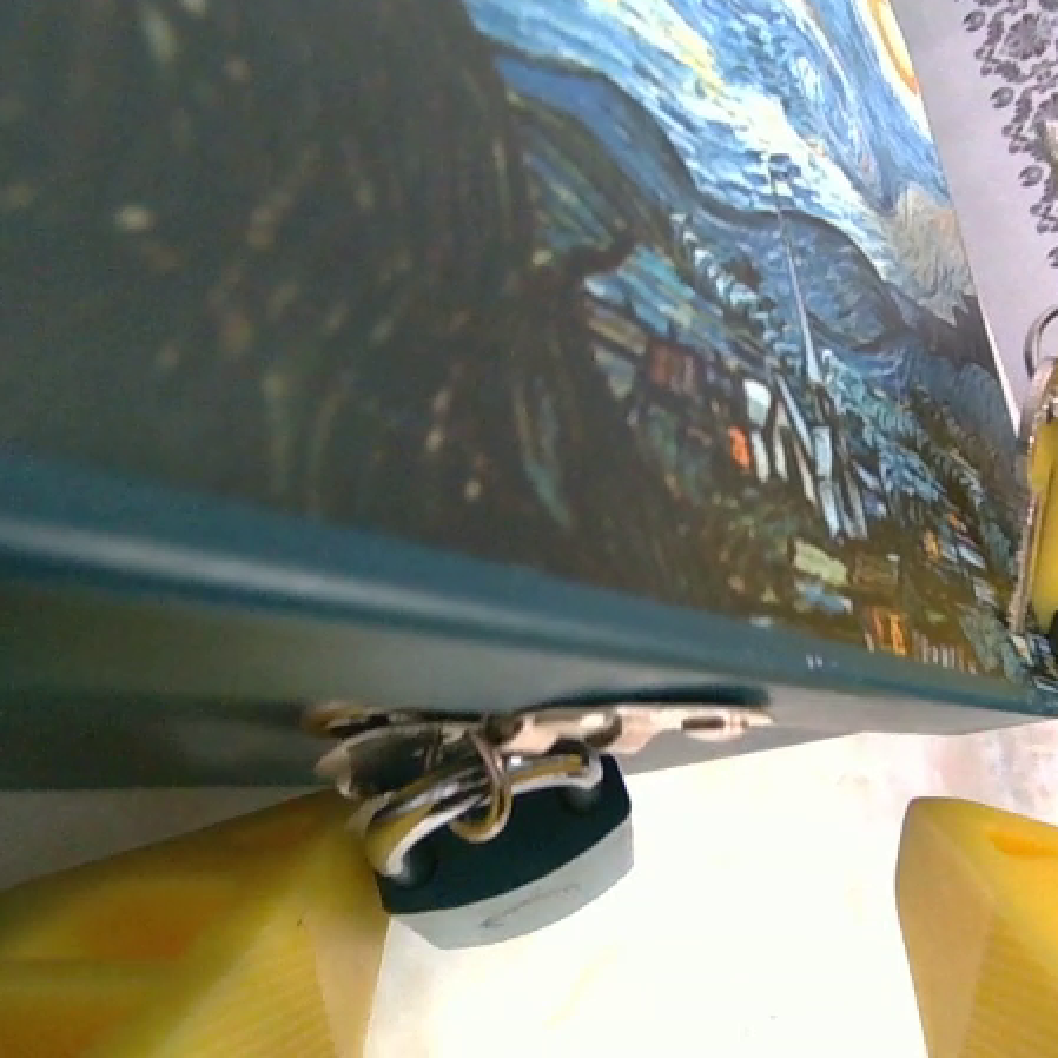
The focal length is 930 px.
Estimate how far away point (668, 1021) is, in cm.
14.8
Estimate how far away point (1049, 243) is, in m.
0.615
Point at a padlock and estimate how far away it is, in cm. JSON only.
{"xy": [470, 894], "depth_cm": 8.2}
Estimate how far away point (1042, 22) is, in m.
0.616
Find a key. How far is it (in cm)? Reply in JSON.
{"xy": [1040, 404], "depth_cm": 10.6}
